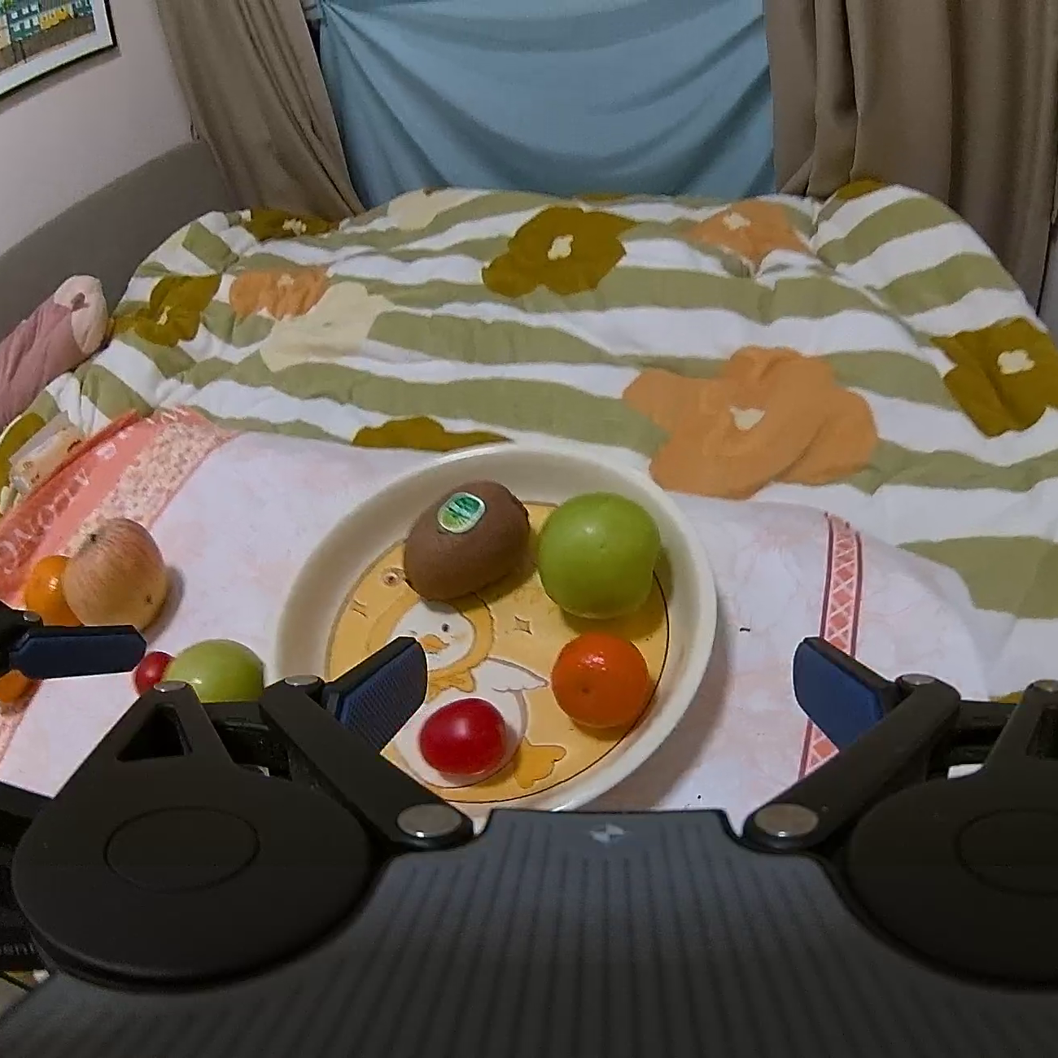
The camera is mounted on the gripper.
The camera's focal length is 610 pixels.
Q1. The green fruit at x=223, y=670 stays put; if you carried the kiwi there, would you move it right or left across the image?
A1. left

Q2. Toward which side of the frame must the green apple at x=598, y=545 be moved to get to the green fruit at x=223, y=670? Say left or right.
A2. left

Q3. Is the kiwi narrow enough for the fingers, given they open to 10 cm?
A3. yes

